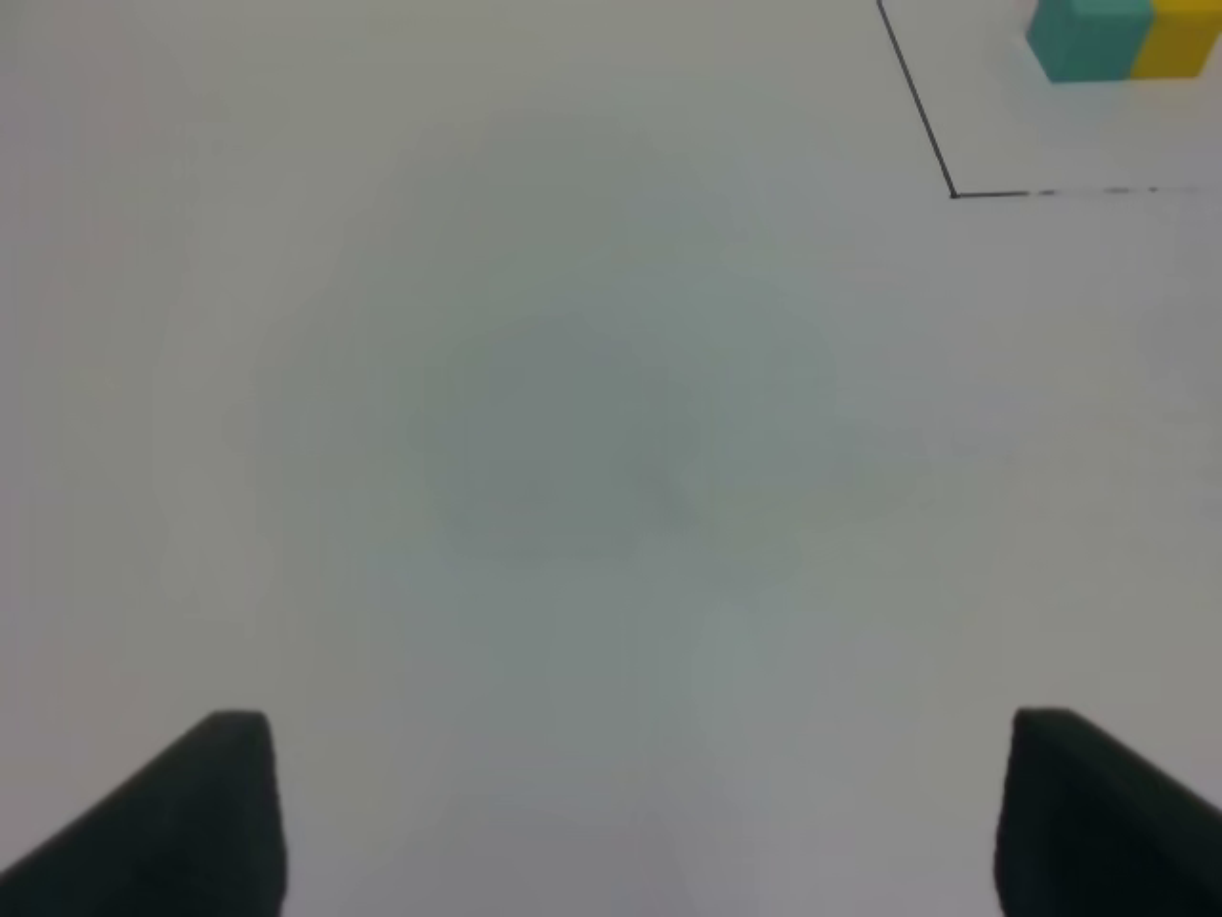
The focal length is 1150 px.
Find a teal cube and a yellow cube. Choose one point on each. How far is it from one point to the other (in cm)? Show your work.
Teal cube: at (1083, 39), depth ≈ 56.2 cm
Yellow cube: at (1186, 48), depth ≈ 56.9 cm
Gap in the image plane ≈ 5.3 cm
Depth gap = 56.9 − 56.2 = 0.7 cm
Distance = √(gap in the image plane² + depth gap²) = √(5.3² + 0.7²) = 5.3 cm
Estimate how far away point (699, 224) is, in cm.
51.1
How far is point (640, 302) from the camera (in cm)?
48.2
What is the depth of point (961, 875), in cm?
34.5
